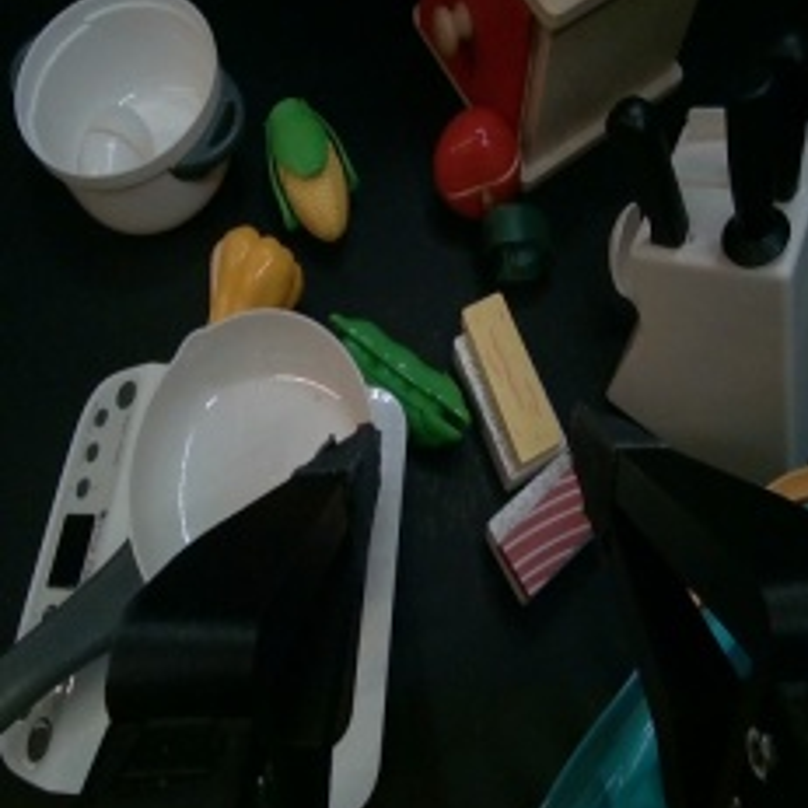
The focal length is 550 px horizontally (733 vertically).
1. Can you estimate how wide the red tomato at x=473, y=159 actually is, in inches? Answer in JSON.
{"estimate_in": 1.9}
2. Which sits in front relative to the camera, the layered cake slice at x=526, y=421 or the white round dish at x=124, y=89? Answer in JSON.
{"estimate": "layered cake slice"}
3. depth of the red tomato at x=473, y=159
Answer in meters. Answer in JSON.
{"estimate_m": 0.331}
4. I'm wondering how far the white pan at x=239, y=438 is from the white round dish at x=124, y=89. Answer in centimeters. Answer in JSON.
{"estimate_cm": 22.2}
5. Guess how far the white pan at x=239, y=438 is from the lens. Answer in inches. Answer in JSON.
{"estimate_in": 10.5}
